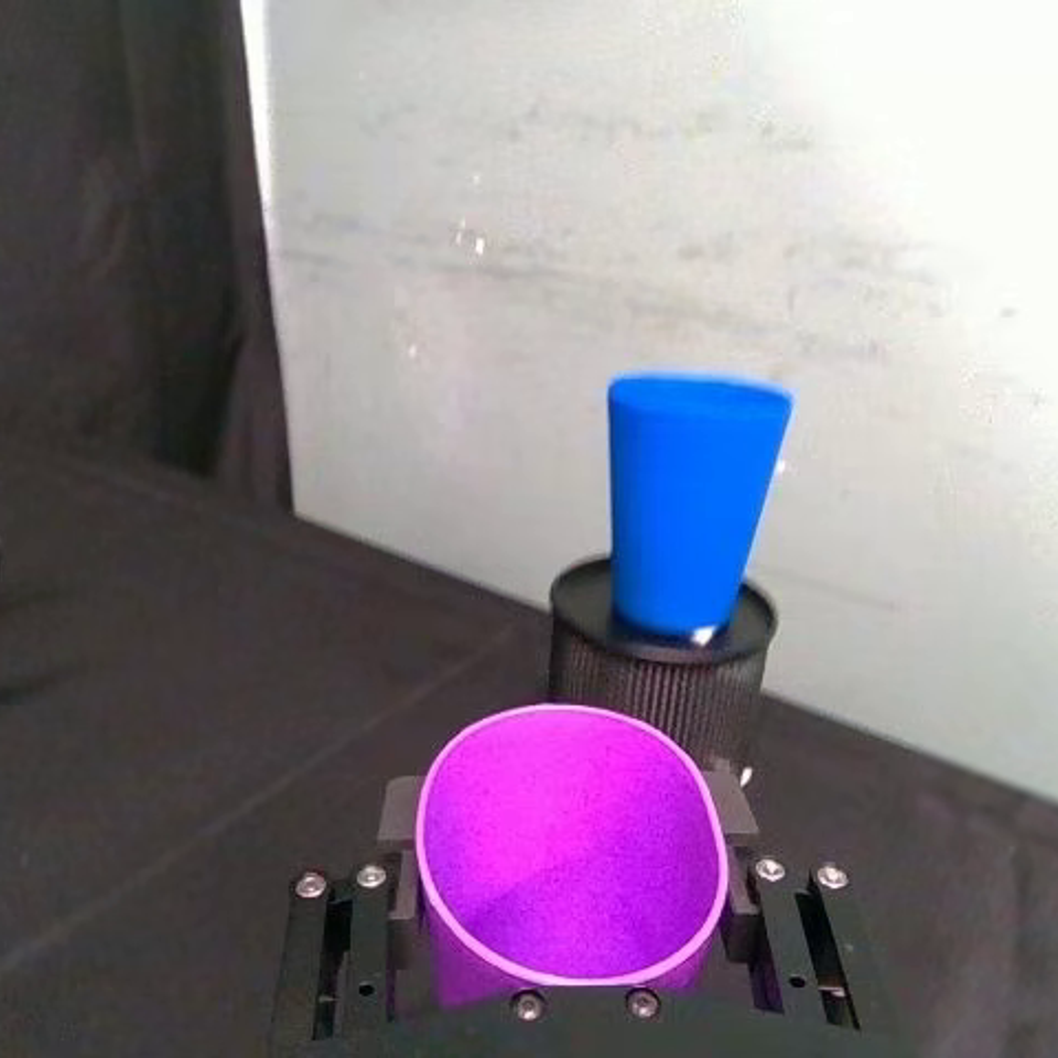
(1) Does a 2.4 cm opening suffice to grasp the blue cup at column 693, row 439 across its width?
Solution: no
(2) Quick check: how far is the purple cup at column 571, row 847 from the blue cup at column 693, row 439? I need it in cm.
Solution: They're about 14.7 cm apart.
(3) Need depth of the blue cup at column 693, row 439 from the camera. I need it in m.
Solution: I'd say 0.276 m.
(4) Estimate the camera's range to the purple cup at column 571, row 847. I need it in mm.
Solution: 170 mm, roughly.
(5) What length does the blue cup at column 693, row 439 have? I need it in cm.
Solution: Somewhere around 9.5 cm.
